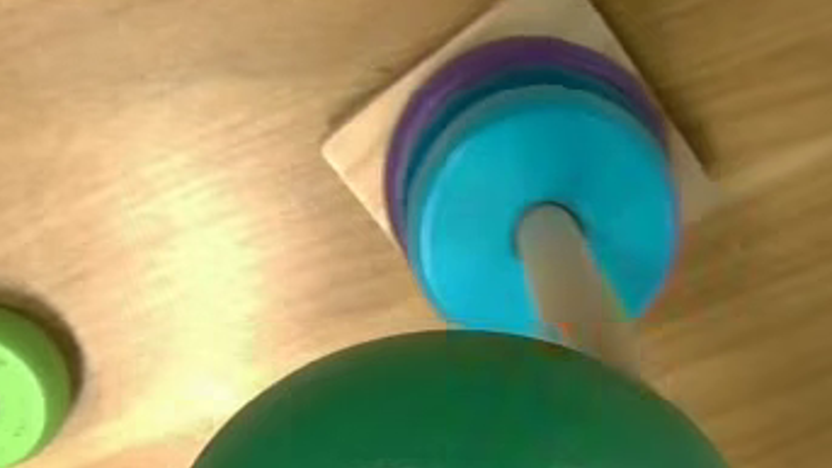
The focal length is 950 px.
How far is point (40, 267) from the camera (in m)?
0.293
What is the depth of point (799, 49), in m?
0.281
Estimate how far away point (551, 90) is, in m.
0.214
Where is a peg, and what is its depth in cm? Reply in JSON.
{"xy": [573, 275], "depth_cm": 17.8}
